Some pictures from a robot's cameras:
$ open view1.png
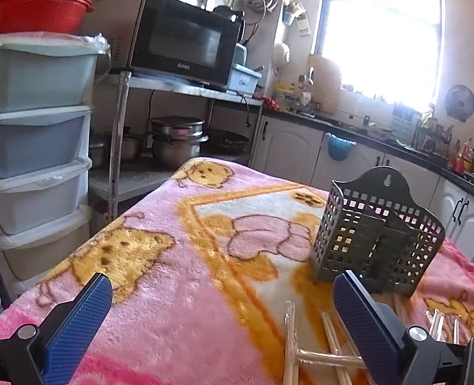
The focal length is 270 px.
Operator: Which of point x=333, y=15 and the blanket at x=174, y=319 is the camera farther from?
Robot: point x=333, y=15
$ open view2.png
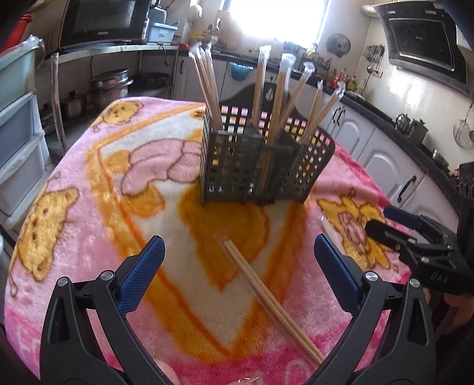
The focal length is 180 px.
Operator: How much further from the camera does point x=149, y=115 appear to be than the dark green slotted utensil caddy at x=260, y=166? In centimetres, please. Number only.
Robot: 19.8
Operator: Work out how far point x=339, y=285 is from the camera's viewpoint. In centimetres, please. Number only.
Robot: 7.2
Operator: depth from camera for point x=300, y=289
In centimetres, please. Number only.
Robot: 17.9
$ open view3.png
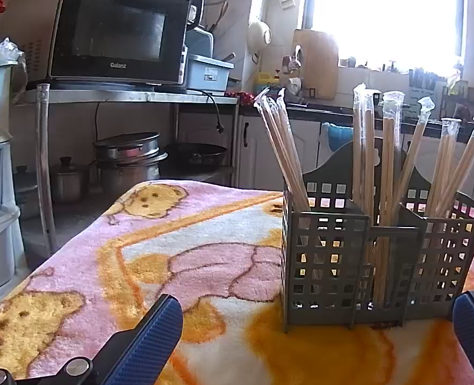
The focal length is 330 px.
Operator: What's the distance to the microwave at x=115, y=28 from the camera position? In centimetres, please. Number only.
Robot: 72.9
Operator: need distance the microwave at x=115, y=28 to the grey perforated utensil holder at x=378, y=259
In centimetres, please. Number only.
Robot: 80.1
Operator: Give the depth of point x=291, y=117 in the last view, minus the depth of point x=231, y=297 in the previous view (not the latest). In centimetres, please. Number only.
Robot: 144.8
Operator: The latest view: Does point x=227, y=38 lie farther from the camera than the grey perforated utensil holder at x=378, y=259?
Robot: Yes.
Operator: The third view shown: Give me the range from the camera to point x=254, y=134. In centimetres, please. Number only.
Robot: 169.1
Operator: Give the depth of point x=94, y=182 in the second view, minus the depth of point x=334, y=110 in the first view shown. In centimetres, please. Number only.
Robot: -180.2
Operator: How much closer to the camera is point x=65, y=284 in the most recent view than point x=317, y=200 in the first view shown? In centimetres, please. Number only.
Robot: 34.0
